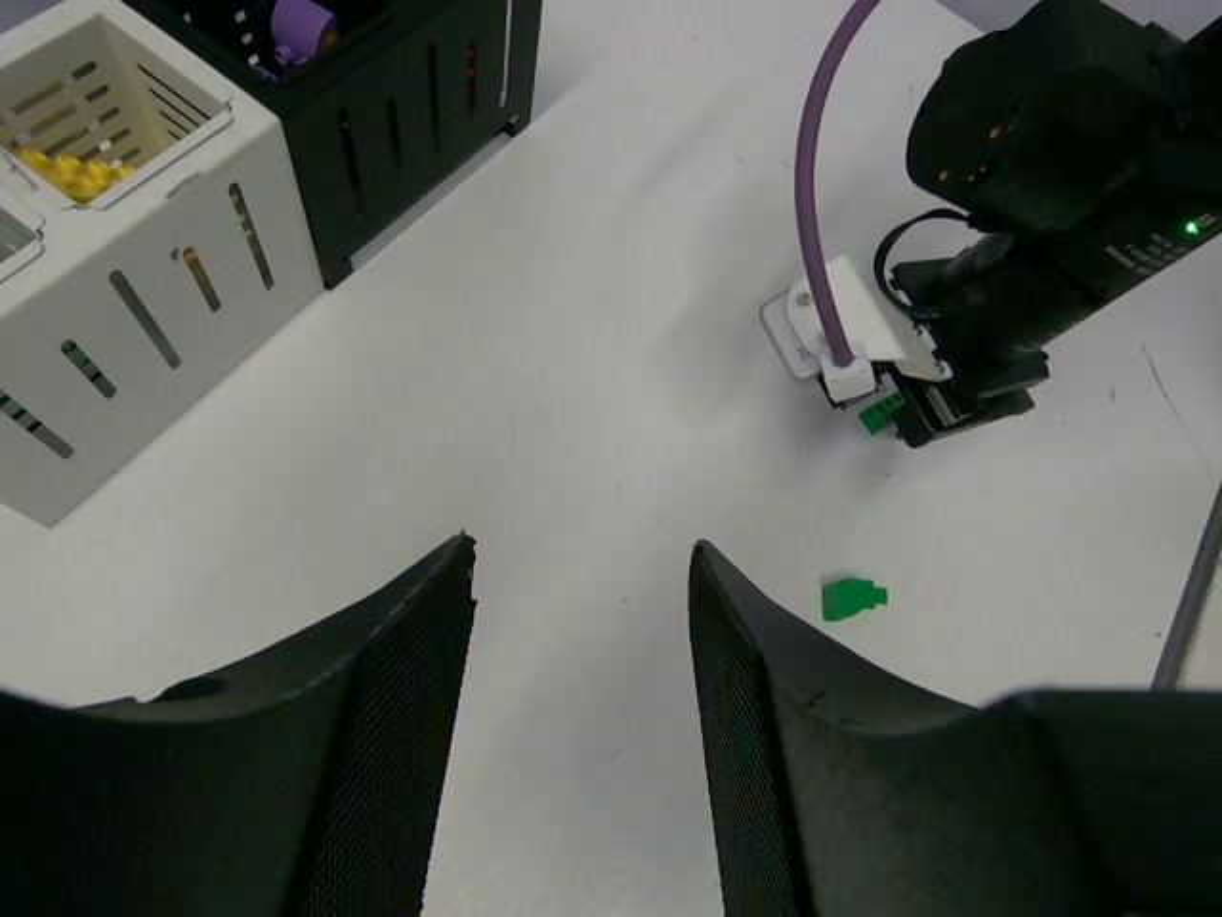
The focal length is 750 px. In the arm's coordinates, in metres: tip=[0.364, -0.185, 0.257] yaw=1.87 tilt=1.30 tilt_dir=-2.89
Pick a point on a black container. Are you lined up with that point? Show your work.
Black container: at (403, 94)
Going straight down, the gripper lands at: (521, 697)
Error right in the image ≈ -0.080 m
Error up in the image ≈ 0.279 m
Image right, in the arm's axes = (cos(yaw), sin(yaw)) = (cos(1.87), sin(1.87)) = (-0.295, 0.956)
Image up, in the arm's axes = (-sin(yaw), cos(yaw)) = (-0.956, -0.295)
Move = error right * image right + error up * image up = -0.080 * (-0.295, 0.956) + 0.279 * (-0.956, -0.295) = (-0.243, -0.159) m
Target = tip + move = (0.364, -0.185) + (-0.243, -0.159) = (0.121, -0.344) m
Length of the move = sqrt((-0.243)^2 + (-0.159)^2) = 0.290 m
Lined up (within 0.02 m)? 0.290 >= 0.02, so no
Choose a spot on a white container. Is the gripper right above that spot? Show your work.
White container: at (170, 268)
Going straight down, the gripper lands at: (521, 697)
Error right in the image ≈ -0.166 m
Error up in the image ≈ 0.162 m
Image right, in the arm's axes = (cos(yaw), sin(yaw)) = (cos(1.87), sin(1.87)) = (-0.295, 0.956)
Image up, in the arm's axes = (-sin(yaw), cos(yaw)) = (-0.956, -0.295)
Move = error right * image right + error up * image up = -0.166 * (-0.295, 0.956) + 0.162 * (-0.956, -0.295) = (-0.106, -0.206) m
Target = tip + move = (0.364, -0.185) + (-0.106, -0.206) = (0.258, -0.391) m
Length of the move = sqrt((-0.106)^2 + (-0.206)^2) = 0.232 m
Lined up (within 0.02 m)? 0.232 >= 0.02, so no
